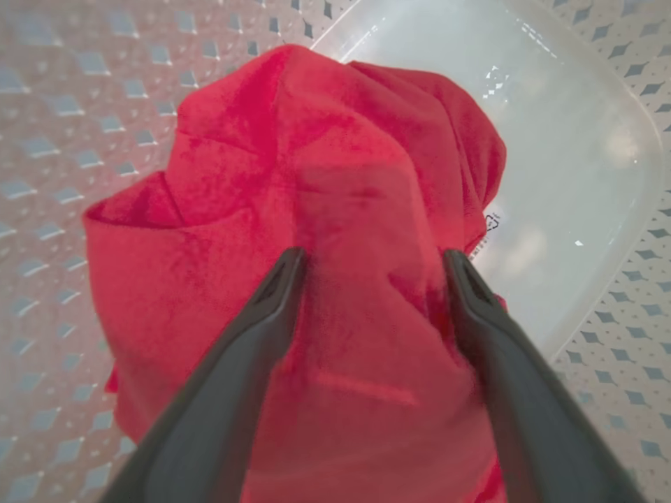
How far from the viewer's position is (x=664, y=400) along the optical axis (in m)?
0.12

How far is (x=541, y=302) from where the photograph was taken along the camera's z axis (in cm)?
16.5

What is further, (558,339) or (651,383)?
(558,339)

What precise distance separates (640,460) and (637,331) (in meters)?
0.05

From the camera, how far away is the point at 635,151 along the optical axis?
15.6 centimetres

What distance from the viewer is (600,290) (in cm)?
15.9

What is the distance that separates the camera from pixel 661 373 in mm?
120

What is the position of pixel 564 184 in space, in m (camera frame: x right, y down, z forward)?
(0.115, -0.034, 0.162)

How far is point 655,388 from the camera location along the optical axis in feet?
0.39

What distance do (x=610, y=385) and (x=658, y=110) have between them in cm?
12.8

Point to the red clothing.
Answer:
[336,175]

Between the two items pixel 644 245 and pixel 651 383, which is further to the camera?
pixel 644 245

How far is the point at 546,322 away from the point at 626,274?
1.72 inches

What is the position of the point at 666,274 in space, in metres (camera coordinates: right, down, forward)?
(0.146, 0.011, 0.136)

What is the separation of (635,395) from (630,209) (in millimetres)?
91

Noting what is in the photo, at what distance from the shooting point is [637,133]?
6.01 inches

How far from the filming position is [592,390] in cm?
14.1
